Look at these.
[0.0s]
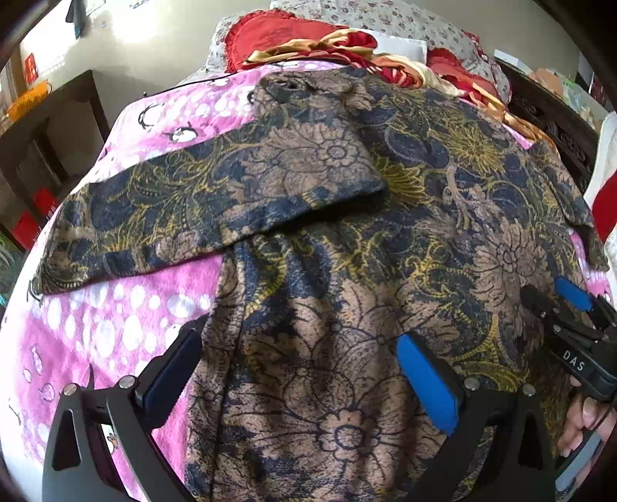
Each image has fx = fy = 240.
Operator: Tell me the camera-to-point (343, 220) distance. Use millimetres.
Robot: about 159 mm
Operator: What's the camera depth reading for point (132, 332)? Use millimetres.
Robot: about 117 mm
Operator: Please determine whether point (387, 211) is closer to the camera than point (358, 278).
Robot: no
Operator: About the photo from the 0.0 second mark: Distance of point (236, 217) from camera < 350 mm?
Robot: yes
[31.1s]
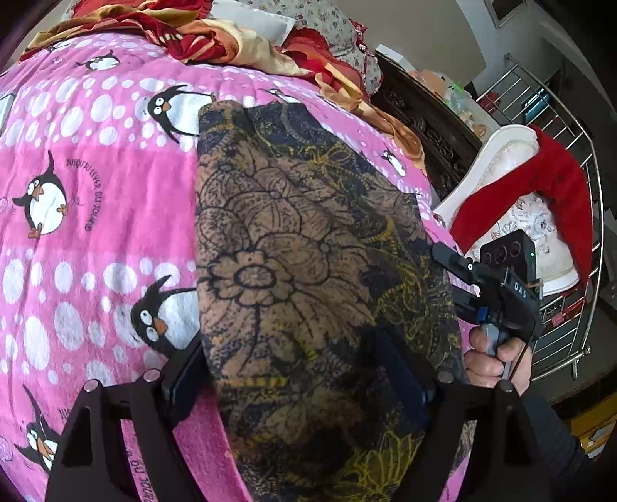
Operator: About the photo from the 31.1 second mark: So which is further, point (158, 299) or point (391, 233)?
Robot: point (391, 233)
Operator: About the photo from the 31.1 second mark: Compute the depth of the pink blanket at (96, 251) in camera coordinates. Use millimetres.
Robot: about 83 mm
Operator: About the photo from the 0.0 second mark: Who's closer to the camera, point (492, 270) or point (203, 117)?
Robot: point (492, 270)
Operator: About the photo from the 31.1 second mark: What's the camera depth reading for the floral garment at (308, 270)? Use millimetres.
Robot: about 118 mm
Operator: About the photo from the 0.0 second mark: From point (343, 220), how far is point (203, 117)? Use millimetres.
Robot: about 216 mm
